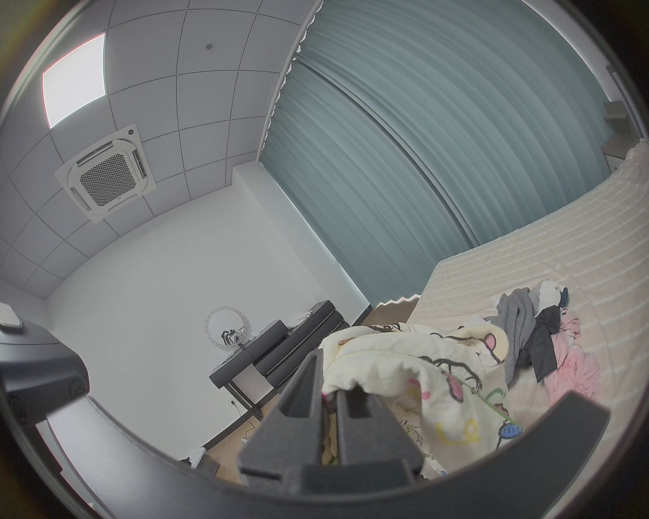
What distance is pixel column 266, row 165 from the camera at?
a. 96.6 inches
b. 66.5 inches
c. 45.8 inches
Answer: a
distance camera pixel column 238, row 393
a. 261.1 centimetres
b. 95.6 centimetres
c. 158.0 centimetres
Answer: c
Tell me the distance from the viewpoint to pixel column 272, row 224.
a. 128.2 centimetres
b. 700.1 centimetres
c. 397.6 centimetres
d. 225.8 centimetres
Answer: d
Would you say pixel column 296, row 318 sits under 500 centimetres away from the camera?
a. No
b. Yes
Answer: b
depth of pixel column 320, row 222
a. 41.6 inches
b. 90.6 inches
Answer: b
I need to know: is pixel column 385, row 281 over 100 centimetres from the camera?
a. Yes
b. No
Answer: a
